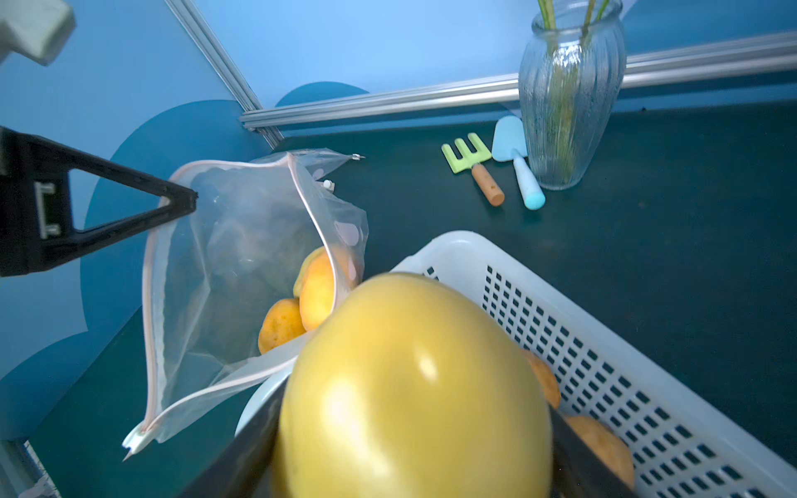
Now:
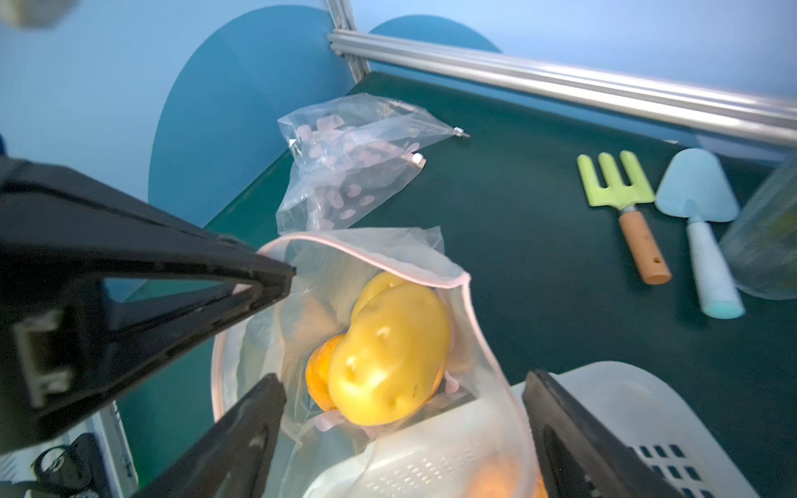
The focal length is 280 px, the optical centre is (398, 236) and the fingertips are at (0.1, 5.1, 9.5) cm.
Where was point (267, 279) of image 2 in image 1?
[176, 192]
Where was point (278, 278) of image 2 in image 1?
[184, 194]
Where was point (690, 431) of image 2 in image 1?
[493, 255]
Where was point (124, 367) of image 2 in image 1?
[88, 240]
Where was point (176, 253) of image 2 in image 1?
[115, 170]
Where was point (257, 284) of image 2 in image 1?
[170, 196]
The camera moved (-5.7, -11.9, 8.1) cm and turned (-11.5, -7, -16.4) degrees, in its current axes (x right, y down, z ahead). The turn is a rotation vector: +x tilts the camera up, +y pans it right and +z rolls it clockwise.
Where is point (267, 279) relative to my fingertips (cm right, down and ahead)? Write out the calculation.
Match in image 1: (176, 192)
Lens distortion: small
With the camera's turn undone = (176, 192) rotated by (11.5, 7, 16.4) degrees = (242, 82)
Shift in y = 82 - 279 = -197 px
Pixels from centre = 82 - 236 = -154 px
Depth = (focal length * move down - pixels from centre * move ahead) / shift = (280 * (-11.9) - (-154) * 8.1) / (-197) = (-3332 - (-1247.4)) / (-197) = -2084.6 / (-197) = 10.6 cm
Right of the camera = (x - centre x) * depth / focal length = (267 - 398) * 10.6 / 280 = -5.0 cm
Down from the camera = (y - centre y) * depth / focal length = (279 - 236) * 10.6 / 280 = 1.6 cm
From the fingertips = (right, down, depth) - fingertips = (-5.0, 1.6, 10.6) - (0.1, 5.1, 9.5) = (-5.1, -3.5, 1.1) cm
Would the fingertips close on that exact spot? no
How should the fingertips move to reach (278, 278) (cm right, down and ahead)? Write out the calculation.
Match in image 1: (184, 194)
Lens distortion: small
With the camera's turn undone = (184, 194) rotated by (11.5, 7, 16.4) degrees = (248, 86)
Shift in y = 86 - 278 = -192 px
Pixels from centre = 86 - 236 = -150 px
Depth = (focal length * move down - pixels from centre * move ahead) / shift = (280 * (-11.9) - (-150) * 8.1) / (-192) = (-3332 - (-1215)) / (-192) = -2117 / (-192) = 11.0 cm
Right of the camera ≈ -4.7 cm
Down from the camera ≈ 1.5 cm
From the fingertips = (right, down, depth) - fingertips = (-4.7, 1.5, 11.0) - (0.1, 5.1, 9.5) = (-4.8, -3.6, 1.5) cm
Would the fingertips close on that exact spot? no
